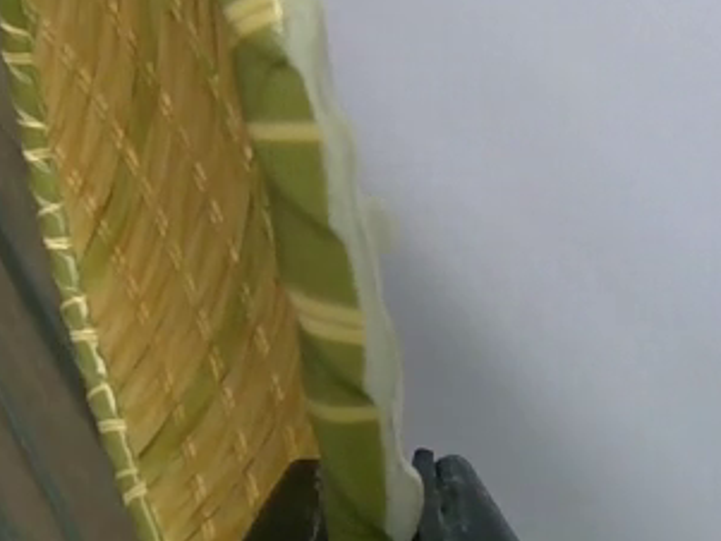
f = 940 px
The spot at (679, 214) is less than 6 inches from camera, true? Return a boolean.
false
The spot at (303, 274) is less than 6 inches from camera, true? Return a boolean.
true
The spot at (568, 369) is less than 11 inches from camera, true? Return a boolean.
false
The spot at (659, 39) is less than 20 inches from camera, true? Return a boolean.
true
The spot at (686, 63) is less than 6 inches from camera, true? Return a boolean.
false
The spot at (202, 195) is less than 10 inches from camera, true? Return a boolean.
true
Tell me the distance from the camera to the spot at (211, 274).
5.9 inches.
